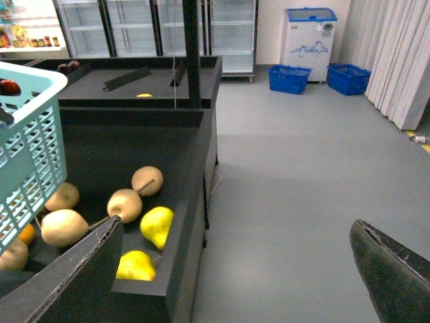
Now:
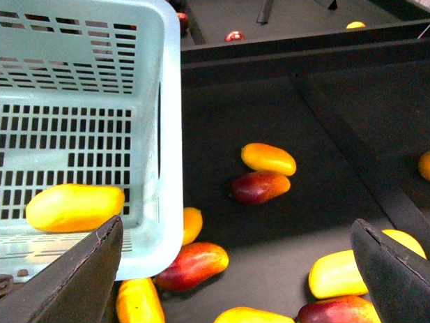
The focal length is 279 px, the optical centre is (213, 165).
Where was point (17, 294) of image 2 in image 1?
on the gripper
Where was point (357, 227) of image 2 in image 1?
on the gripper
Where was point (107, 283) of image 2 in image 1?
on the gripper
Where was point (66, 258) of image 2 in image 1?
on the gripper
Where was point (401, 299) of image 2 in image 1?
on the gripper
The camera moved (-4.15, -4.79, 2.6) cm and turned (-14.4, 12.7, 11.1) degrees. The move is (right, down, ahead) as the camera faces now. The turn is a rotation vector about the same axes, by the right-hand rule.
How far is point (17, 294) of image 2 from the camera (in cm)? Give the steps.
Match in image 1: it moves with the camera, so can't triangulate
Estimated depth ≈ 6.4 cm
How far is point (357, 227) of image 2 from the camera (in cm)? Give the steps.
Match in image 1: it moves with the camera, so can't triangulate
Estimated depth ≈ 9.7 cm
